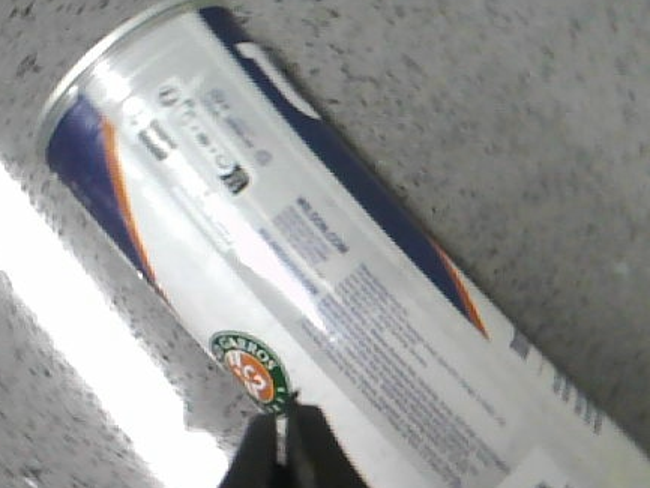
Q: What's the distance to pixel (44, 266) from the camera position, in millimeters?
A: 260
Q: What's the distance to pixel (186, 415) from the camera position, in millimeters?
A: 258
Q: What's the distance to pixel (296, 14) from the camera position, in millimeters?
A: 275
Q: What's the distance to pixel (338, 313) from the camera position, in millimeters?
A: 192
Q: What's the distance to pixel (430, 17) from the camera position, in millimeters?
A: 278
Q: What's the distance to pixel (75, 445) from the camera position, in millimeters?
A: 255
